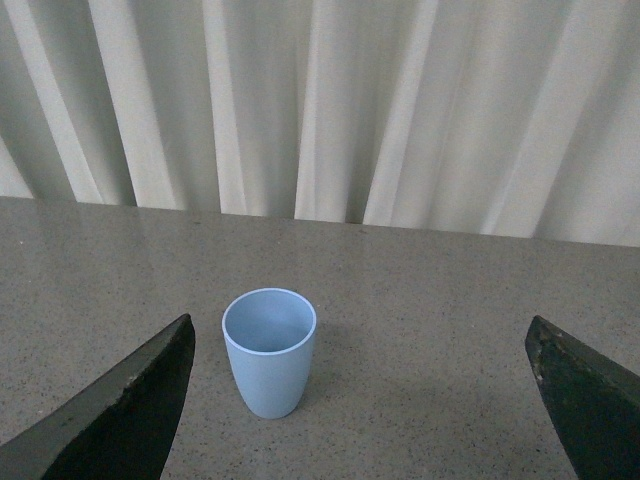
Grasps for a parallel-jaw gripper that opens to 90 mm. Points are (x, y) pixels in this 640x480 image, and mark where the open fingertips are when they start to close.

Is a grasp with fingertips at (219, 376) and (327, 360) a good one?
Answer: Yes

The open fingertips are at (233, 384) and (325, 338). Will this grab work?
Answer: Yes

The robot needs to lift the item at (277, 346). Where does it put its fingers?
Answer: [[218, 348], [321, 338]]

